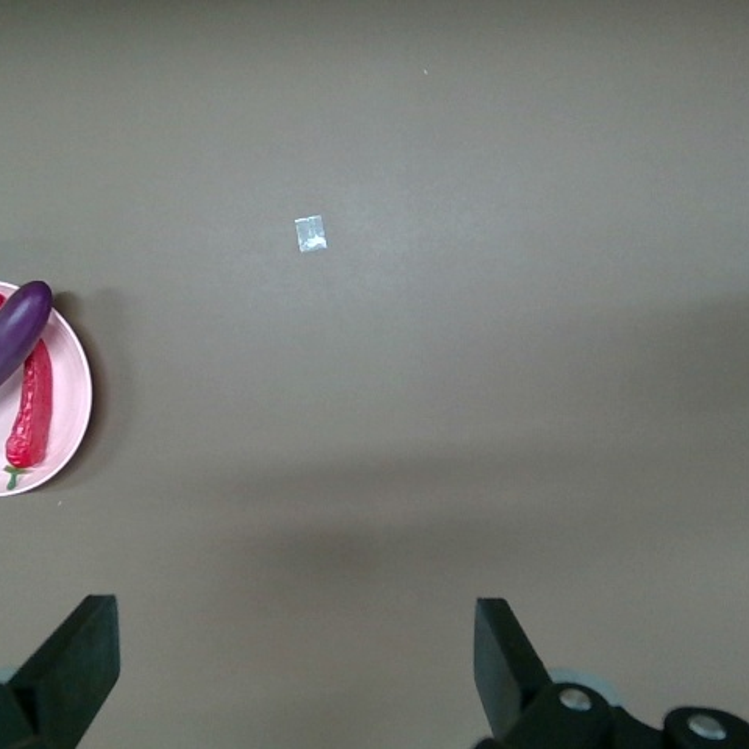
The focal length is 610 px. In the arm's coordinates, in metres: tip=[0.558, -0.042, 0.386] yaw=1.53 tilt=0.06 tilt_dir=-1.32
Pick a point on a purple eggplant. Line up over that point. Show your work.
Purple eggplant: at (11, 334)
Spot straight below the gripper: (352, 403)
Gap right in the image ~ -0.284 m
Gap up in the image ~ 0.071 m
Image right, in the arm's axes = (cos(yaw), sin(yaw)) = (cos(1.53), sin(1.53)) = (0.041, 0.999)
Image up, in the arm's axes = (-sin(yaw), cos(yaw)) = (-0.999, 0.041)
Move = gap right * image right + gap up * image up = -0.284 * (0.041, 0.999) + 0.071 * (-0.999, 0.041) = (-0.083, -0.281) m
New position = tip + move = (0.558, -0.042) + (-0.083, -0.281) = (0.475, -0.323) m
Distance to move = sqrt((-0.083)**2 + (-0.281)**2) = 0.293 m
Lined up before moving (within 0.02 m)? 0.293 >= 0.02, so no
